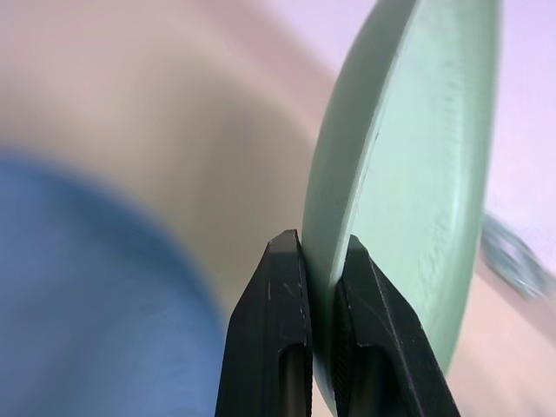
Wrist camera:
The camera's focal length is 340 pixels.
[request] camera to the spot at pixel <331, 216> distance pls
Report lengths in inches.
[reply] approx. 2.8 in
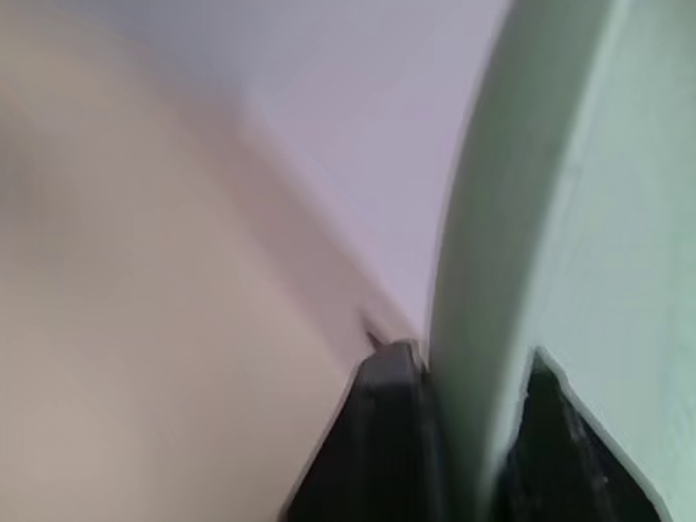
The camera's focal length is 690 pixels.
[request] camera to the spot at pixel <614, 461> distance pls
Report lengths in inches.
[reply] approx. 2.5 in
